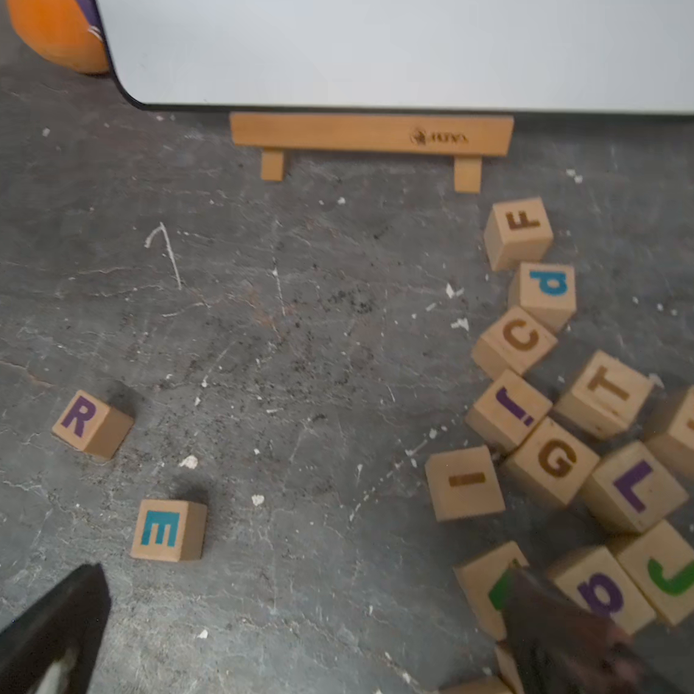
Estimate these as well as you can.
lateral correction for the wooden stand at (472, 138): right
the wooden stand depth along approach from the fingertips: 8.9 inches
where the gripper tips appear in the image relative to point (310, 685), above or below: above
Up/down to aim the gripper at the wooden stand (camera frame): up
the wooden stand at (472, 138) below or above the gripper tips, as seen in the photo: above
